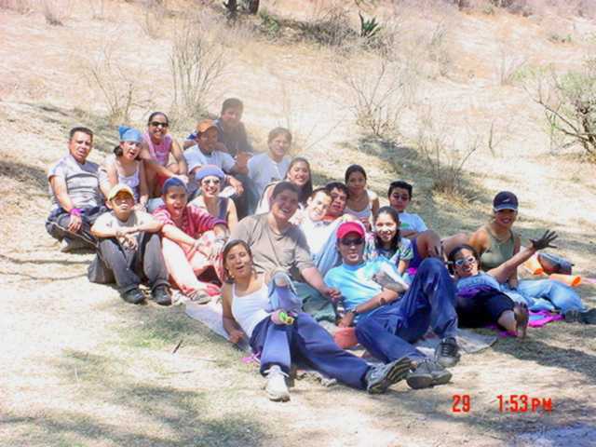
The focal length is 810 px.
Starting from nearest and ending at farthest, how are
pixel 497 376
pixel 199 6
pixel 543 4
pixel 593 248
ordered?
pixel 497 376, pixel 593 248, pixel 199 6, pixel 543 4

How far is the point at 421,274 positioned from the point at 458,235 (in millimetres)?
1203

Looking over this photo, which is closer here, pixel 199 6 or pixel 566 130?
pixel 566 130

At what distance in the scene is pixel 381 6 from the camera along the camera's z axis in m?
20.3

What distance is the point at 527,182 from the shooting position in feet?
32.3

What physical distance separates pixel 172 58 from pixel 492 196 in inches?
164

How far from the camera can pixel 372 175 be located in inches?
376

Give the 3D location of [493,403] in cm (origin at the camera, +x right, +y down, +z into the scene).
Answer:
(89, 82, 371)

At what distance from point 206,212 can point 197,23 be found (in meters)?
7.51

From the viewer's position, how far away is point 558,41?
70.1ft

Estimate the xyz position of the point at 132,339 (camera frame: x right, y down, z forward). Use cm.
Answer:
(-96, 67, 471)

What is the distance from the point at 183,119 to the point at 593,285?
17.5 feet

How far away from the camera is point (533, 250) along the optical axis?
4.83m

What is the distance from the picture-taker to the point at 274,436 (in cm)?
348

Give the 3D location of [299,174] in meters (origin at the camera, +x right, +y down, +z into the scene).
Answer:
(0.01, -0.36, 5.89)

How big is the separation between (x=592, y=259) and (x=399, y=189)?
2.55 metres

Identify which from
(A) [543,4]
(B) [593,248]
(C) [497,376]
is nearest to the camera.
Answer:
(C) [497,376]

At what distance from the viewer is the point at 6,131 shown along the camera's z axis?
26.1 ft

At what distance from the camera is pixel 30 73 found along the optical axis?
10.1 m

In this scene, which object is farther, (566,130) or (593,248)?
(566,130)

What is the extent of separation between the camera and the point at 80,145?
5.98 metres

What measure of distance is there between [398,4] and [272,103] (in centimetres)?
958

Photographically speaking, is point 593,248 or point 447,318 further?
point 593,248
